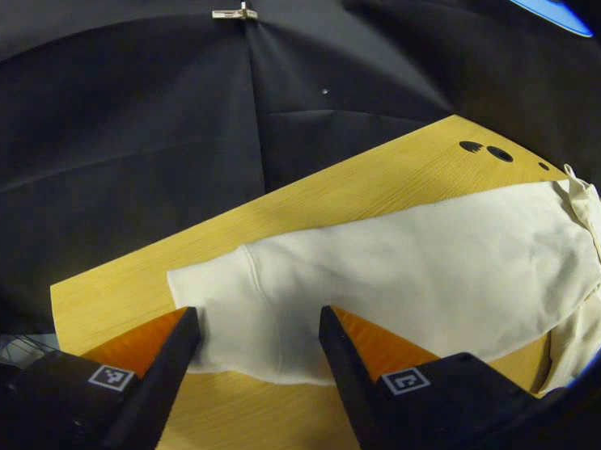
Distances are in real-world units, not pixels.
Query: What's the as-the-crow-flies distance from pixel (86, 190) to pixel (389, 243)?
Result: approximately 576 mm
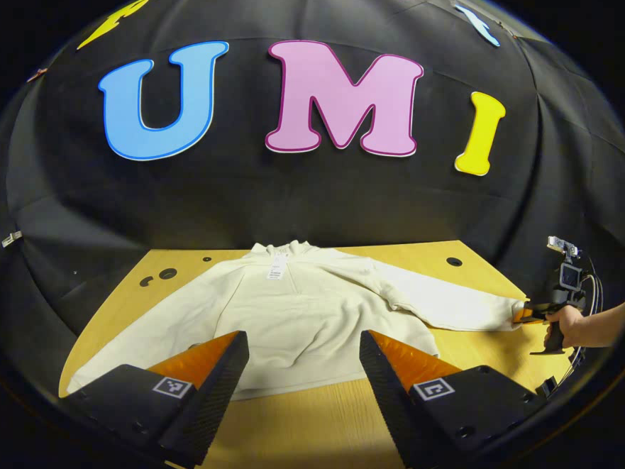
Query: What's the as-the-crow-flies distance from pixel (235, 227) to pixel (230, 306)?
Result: approximately 251 mm
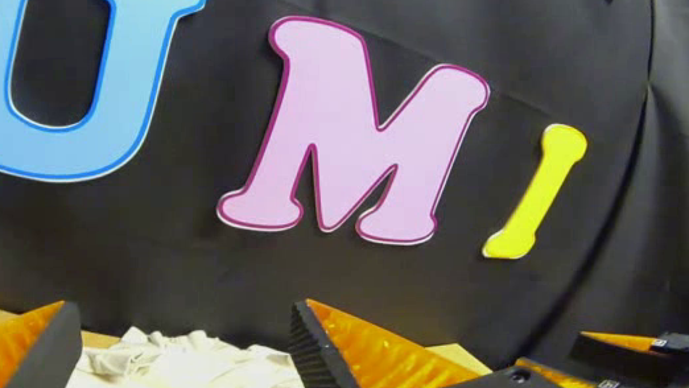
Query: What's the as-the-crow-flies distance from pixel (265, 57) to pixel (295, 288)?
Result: approximately 390 mm
